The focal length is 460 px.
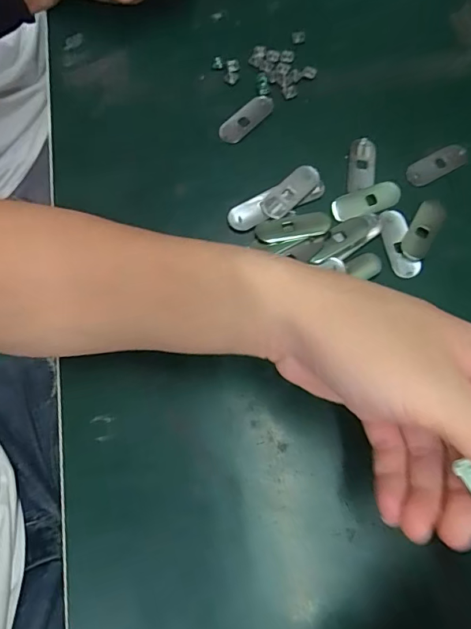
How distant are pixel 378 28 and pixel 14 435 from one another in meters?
0.477

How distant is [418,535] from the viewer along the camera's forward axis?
7.60 inches

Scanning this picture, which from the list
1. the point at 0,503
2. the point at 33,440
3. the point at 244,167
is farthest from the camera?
the point at 33,440

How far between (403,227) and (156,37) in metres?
0.247

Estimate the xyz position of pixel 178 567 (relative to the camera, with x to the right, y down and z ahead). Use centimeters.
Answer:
(-3.1, 13.8, 25.0)

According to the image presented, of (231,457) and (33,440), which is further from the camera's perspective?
(33,440)

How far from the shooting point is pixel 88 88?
35.1cm

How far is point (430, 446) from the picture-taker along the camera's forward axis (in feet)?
0.707

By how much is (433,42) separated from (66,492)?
0.431 meters

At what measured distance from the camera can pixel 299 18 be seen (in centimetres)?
37.7

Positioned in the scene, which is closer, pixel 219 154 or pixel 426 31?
pixel 219 154

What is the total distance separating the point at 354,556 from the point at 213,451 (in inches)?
3.79

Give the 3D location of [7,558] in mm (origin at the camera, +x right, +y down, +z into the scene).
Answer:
(-179, 191, 358)

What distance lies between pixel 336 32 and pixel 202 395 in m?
0.316

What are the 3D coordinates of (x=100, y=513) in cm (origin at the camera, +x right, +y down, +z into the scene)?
(-7.6, 11.2, 25.7)

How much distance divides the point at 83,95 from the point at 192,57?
0.089 metres

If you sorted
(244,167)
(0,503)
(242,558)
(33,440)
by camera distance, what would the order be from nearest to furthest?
(242,558) → (244,167) → (0,503) → (33,440)

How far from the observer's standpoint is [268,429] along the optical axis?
0.903 feet

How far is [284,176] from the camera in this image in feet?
1.057

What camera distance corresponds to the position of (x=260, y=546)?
0.254 meters

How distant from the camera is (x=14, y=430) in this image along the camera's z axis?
0.422m

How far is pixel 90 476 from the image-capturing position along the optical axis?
26.3 cm

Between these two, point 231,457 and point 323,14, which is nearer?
point 231,457
